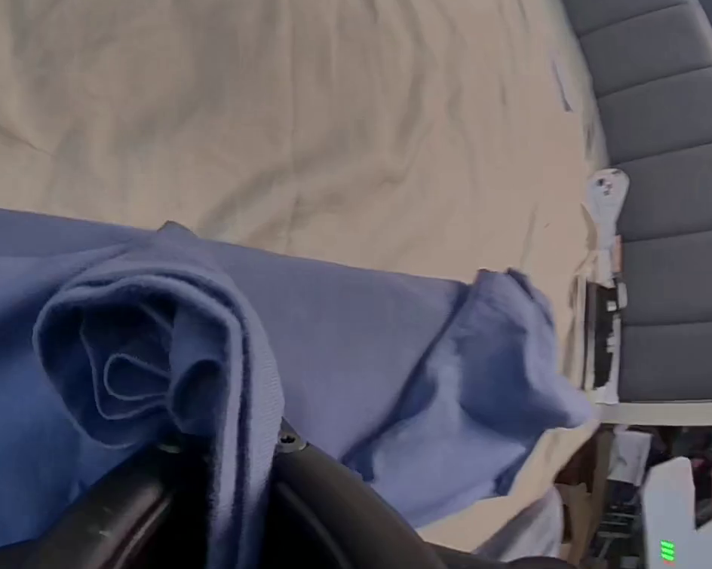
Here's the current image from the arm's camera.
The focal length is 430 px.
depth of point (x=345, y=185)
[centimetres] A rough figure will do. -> Close to 20 centimetres.
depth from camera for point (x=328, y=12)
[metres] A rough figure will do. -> 0.21 metres, roughly.
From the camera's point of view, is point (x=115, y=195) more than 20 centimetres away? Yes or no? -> No
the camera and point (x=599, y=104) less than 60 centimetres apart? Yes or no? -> No
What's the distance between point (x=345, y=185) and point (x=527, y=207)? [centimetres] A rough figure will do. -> They're about 26 centimetres apart.
